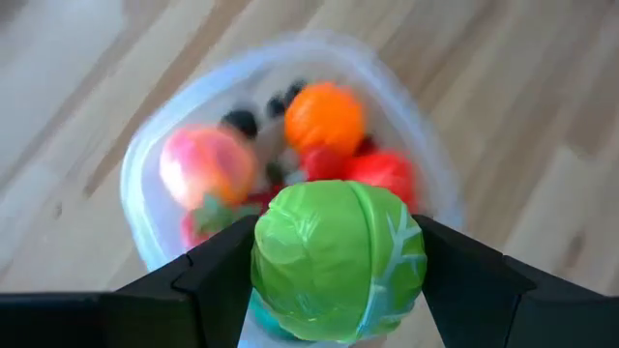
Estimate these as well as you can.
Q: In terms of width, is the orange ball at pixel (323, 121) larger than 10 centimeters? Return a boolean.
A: False
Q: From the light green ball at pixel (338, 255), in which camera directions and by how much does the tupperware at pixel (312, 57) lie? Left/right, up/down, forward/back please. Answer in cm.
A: 0.6 centimeters left, 11.2 centimeters up, 17.1 centimeters forward.
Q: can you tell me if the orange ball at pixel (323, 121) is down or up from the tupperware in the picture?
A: Down.
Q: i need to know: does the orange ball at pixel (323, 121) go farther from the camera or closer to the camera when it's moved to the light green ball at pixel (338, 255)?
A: Closer.
